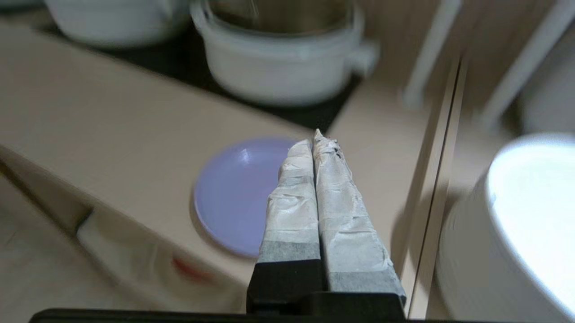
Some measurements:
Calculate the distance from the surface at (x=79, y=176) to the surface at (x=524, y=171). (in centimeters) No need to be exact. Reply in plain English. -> Just about 54 cm.
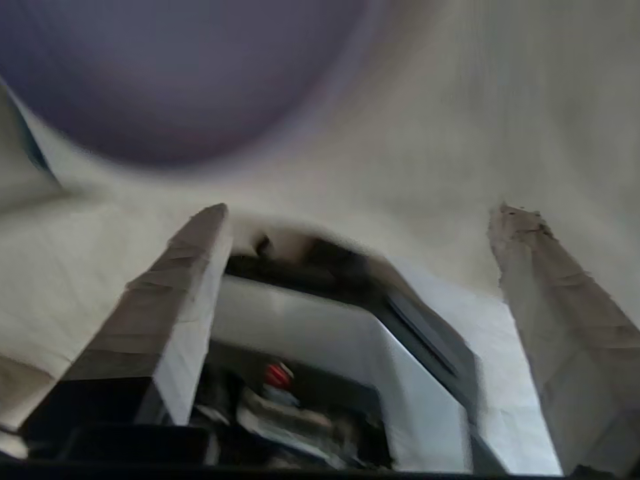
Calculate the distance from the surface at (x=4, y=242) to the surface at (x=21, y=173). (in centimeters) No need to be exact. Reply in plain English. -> Just about 108 cm.
